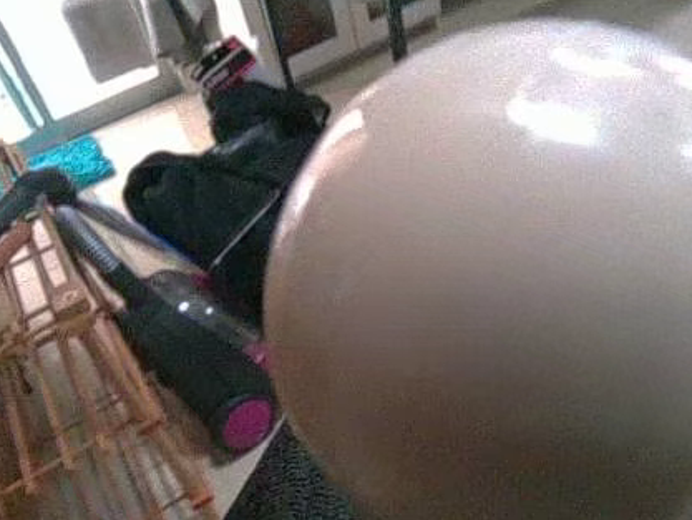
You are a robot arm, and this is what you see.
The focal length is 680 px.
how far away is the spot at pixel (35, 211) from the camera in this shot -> Its depth is about 0.913 metres.
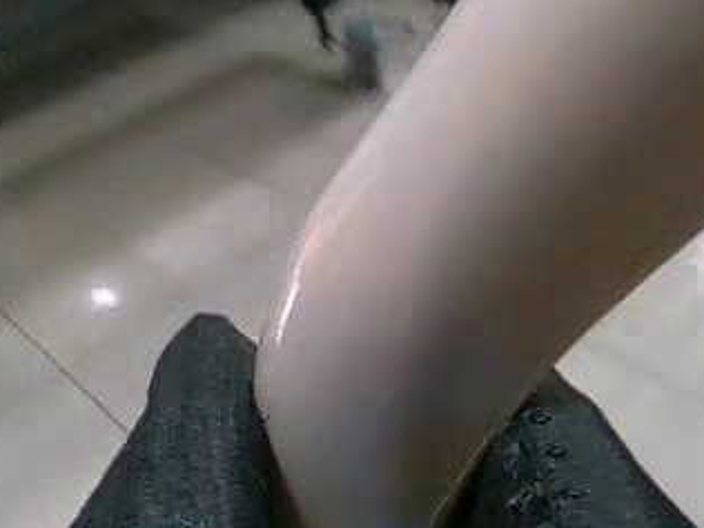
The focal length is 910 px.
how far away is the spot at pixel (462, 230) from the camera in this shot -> Its depth is about 0.065 metres.
